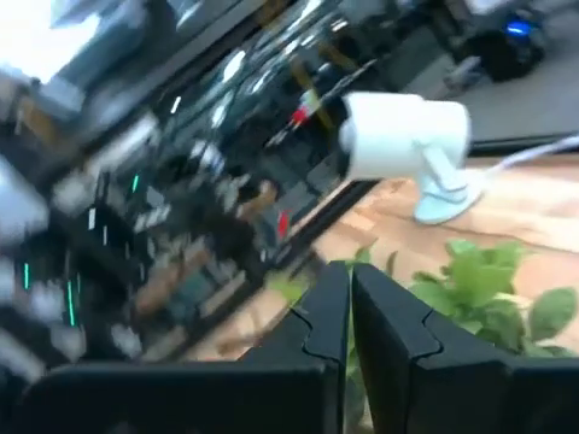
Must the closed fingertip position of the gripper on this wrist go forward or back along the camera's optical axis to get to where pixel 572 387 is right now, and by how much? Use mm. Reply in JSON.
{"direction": "back", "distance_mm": 75}

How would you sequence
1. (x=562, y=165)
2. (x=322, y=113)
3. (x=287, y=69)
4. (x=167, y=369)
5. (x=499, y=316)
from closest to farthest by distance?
1. (x=167, y=369)
2. (x=499, y=316)
3. (x=562, y=165)
4. (x=322, y=113)
5. (x=287, y=69)

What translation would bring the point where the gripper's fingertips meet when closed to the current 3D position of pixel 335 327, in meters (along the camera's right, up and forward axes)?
(-0.011, -0.002, -0.040)

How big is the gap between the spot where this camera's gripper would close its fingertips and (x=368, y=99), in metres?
0.39

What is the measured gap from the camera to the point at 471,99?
3381mm

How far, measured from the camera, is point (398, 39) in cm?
420.5

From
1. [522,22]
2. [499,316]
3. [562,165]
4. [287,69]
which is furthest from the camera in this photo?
[287,69]

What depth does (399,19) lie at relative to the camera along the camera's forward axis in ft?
13.50

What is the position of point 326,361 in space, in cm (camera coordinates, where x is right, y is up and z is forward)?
(0.6, -2.1, 5.8)

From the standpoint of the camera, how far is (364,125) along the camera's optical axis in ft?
1.44

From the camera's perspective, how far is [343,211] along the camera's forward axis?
0.78 meters

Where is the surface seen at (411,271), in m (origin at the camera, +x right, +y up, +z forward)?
(0.145, -0.065, 0.455)

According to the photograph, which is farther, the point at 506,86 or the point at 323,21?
the point at 323,21

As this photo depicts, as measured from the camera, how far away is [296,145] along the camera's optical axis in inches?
161.37

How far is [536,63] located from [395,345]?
368.8 centimetres

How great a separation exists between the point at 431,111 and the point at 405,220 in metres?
0.17

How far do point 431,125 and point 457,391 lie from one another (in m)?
0.45

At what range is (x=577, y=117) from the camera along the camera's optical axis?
2.02 m

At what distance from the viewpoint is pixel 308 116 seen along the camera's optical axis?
395.8cm

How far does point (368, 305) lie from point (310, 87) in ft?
14.67

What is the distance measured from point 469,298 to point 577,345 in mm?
152

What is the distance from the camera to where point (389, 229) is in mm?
585

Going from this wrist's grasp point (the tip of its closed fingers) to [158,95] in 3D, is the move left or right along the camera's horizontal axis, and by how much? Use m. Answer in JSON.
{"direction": "left", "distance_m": 1.443}

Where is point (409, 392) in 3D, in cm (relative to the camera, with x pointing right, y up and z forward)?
(2.0, -2.9, 6.3)

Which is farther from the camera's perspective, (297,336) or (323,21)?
(323,21)

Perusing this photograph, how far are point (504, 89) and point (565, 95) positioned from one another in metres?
0.80

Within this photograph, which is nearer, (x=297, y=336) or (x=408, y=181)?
(x=297, y=336)
